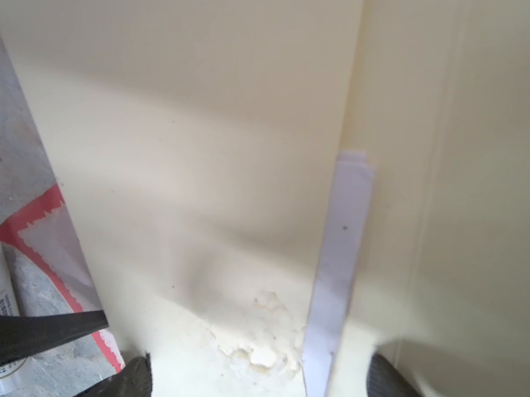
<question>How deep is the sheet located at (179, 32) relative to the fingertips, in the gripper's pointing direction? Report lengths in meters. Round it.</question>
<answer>around 0.02 meters</answer>
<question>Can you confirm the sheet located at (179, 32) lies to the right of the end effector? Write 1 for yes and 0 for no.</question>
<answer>0</answer>
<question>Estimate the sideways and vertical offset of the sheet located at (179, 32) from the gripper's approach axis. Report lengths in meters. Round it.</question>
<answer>0.02 meters to the left / 0.09 meters up</answer>
